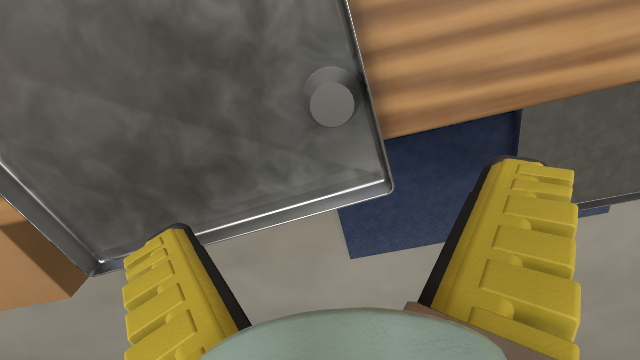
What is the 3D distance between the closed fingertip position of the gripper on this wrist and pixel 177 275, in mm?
59

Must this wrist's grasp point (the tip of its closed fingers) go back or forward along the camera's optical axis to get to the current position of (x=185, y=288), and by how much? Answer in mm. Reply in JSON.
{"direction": "back", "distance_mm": 36}

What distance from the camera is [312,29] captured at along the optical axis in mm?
321

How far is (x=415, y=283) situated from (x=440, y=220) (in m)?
0.48

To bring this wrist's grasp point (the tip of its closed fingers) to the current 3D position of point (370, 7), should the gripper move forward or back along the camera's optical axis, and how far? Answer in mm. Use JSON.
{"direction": "forward", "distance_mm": 197}

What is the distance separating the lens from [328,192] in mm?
430

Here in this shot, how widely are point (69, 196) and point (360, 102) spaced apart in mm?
453

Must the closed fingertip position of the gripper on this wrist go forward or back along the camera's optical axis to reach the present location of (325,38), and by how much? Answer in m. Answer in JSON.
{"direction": "forward", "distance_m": 0.209}

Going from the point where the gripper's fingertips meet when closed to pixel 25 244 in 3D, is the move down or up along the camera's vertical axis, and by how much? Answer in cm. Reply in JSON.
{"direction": "down", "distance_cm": 14.5}

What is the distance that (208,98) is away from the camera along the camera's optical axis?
35.9 centimetres

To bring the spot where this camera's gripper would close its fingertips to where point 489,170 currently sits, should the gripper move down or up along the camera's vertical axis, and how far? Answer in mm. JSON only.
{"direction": "up", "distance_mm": 20}

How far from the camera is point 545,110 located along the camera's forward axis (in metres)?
1.15

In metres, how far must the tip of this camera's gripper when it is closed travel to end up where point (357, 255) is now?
1.50

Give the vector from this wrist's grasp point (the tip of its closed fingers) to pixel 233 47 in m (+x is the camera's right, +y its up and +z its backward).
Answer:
(-0.106, 0.170, -0.213)

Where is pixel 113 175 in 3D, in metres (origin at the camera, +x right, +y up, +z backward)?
(-0.300, 0.007, -0.414)

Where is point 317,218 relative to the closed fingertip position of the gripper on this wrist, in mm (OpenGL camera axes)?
(-19, -177, -1320)

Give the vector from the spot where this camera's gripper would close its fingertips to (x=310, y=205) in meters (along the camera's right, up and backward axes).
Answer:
(-0.021, -0.022, -0.316)

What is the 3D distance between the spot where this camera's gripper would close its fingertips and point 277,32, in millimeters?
281

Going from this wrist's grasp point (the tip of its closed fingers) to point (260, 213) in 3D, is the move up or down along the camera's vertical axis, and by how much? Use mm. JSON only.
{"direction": "down", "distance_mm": 36}

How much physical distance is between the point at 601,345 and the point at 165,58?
3030 mm
